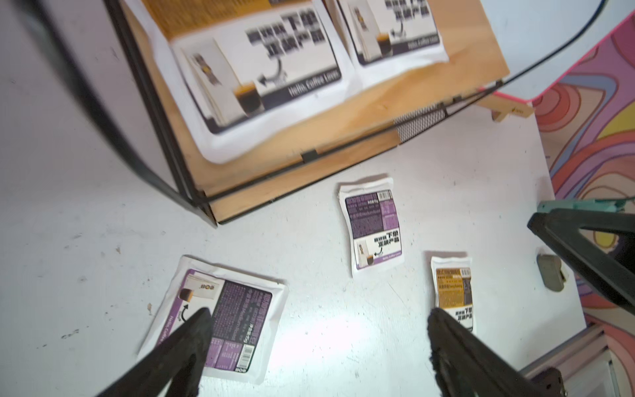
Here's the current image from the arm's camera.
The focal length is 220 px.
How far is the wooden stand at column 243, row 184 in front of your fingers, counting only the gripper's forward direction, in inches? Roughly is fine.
2 in
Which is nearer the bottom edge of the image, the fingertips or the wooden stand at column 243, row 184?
The fingertips
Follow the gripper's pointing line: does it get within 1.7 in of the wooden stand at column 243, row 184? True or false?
False
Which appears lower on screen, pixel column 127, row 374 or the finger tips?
Pixel column 127, row 374
